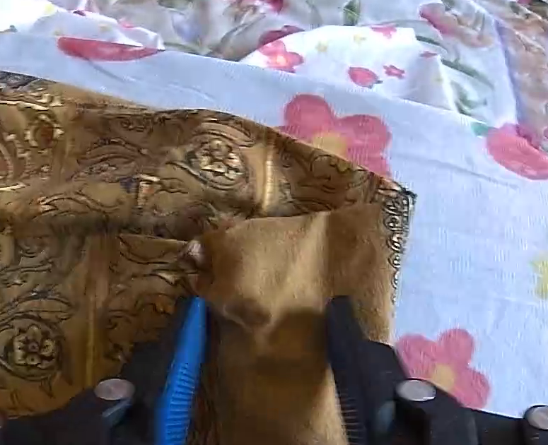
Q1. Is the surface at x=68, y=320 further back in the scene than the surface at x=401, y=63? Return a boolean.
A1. False

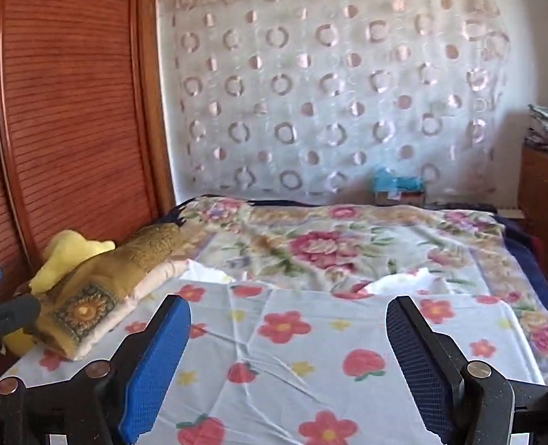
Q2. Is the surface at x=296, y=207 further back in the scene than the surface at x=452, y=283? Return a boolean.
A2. True

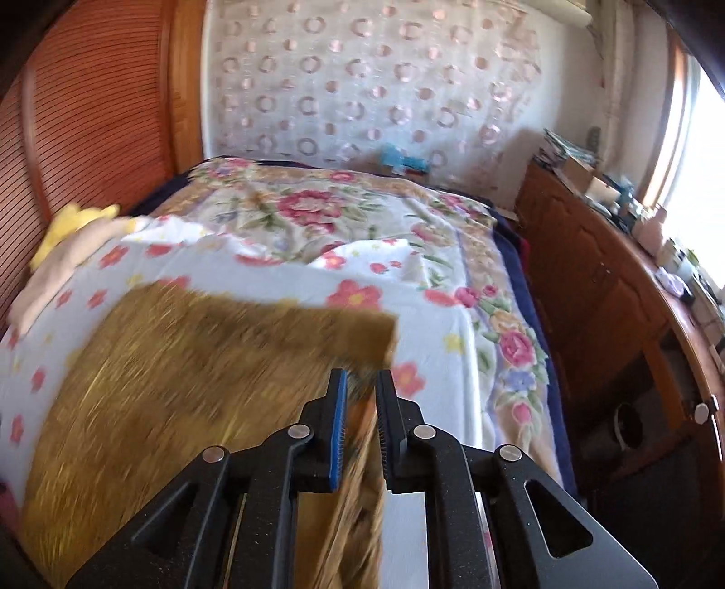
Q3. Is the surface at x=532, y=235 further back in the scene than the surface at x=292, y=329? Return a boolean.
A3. True

